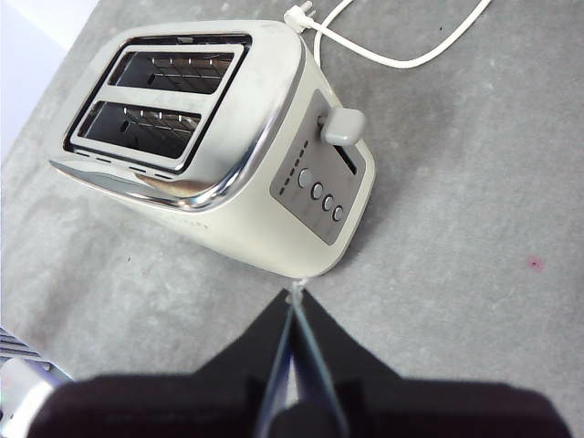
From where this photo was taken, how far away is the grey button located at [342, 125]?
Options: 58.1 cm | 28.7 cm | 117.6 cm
28.7 cm
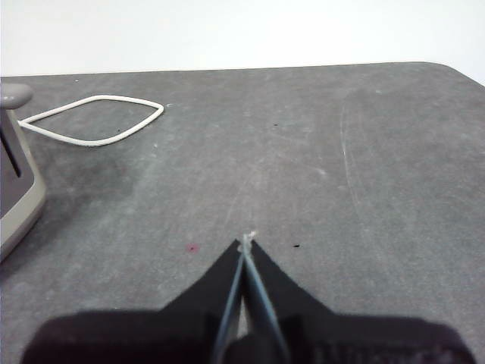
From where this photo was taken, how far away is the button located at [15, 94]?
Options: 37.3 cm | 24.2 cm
24.2 cm
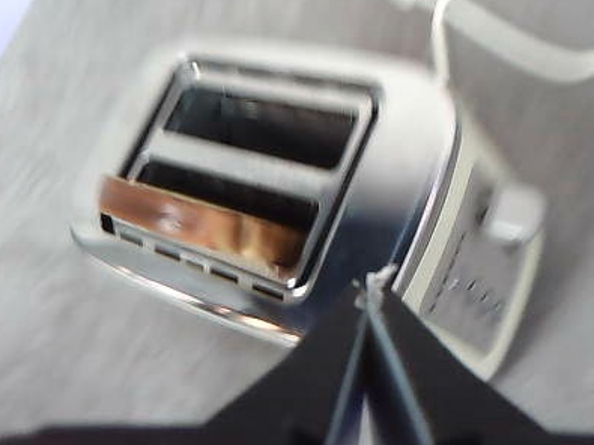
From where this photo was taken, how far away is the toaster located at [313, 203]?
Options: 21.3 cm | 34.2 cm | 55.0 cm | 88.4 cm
34.2 cm
